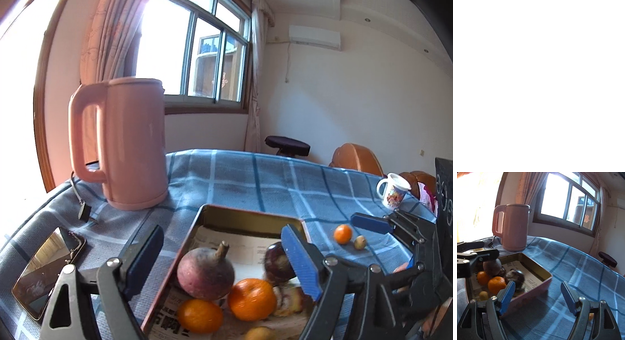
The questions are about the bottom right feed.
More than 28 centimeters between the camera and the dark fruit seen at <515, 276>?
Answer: nope
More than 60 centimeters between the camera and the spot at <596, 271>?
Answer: nope
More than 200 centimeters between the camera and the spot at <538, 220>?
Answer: nope
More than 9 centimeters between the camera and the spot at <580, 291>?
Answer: yep
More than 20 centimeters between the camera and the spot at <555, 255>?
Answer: yep
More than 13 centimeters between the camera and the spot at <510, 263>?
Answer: yep
